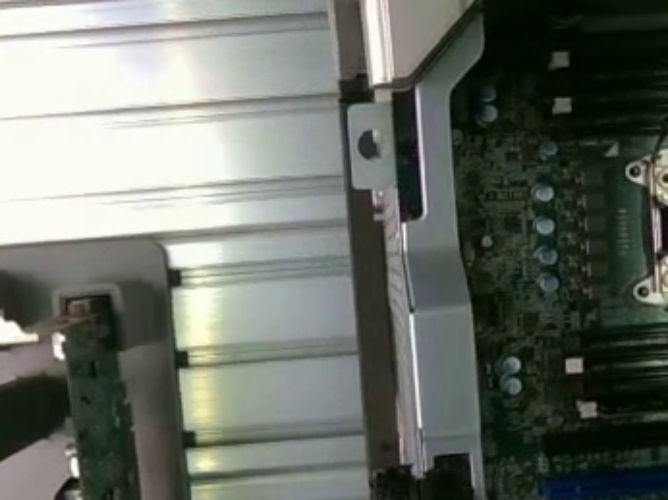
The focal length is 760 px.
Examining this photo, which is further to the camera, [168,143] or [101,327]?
[168,143]

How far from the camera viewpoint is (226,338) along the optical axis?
0.37 metres

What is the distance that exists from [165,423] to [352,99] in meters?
0.18

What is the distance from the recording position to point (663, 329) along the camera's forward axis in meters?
0.34

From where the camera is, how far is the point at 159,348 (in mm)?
369

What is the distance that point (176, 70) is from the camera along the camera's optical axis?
1.226 feet

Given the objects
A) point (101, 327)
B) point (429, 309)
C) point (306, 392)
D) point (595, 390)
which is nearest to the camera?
point (429, 309)

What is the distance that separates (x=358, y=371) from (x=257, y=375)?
0.161 ft

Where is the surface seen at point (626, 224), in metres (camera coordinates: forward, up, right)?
(0.346, 0.012, 0.136)

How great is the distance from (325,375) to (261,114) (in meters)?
0.13

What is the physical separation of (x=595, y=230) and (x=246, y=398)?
18.4cm

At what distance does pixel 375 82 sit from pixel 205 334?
0.647ft

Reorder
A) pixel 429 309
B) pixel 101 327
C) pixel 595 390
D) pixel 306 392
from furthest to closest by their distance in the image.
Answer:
pixel 306 392, pixel 595 390, pixel 101 327, pixel 429 309

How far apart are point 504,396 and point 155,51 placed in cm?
23.4

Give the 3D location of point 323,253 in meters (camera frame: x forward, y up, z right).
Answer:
(0.370, -0.002, -0.005)

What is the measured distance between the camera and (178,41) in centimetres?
37.3

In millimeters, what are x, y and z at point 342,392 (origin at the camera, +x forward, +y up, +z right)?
(369, -70, 4)

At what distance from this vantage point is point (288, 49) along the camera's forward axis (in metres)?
0.37

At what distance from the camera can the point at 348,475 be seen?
1.211 feet

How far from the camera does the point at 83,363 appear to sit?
300mm

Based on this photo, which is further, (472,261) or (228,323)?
(228,323)

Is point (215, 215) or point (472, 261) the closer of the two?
point (472, 261)

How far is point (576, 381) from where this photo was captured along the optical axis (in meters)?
0.33
